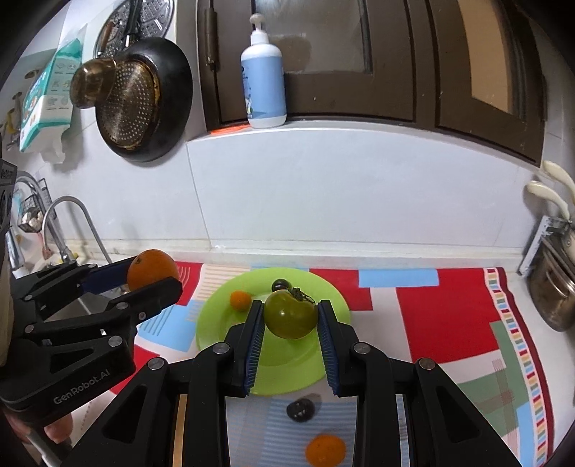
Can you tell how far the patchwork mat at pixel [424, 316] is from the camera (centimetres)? Roughly 28.9 cm from the viewpoint.
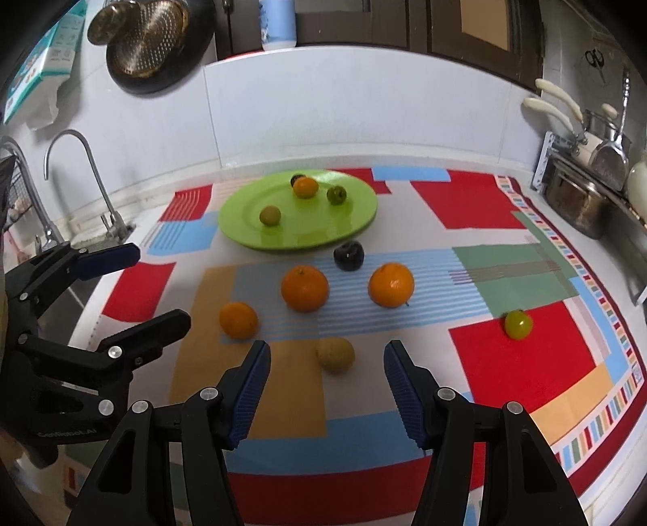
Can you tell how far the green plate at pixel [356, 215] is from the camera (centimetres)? Roughly 30.5 cm from the viewpoint.
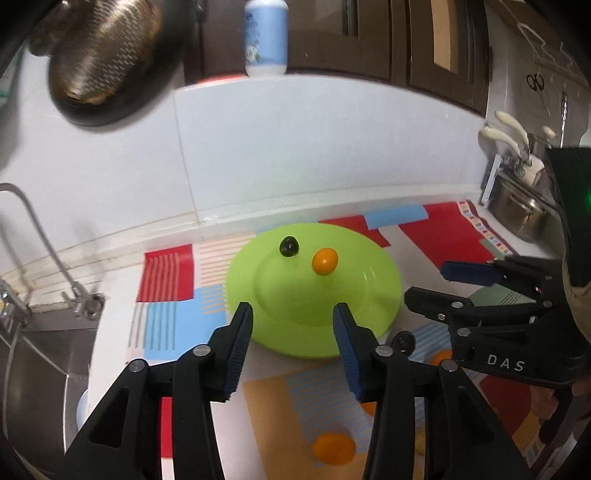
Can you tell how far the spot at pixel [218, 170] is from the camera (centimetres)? Roughly 29.3 cm from the viewpoint.
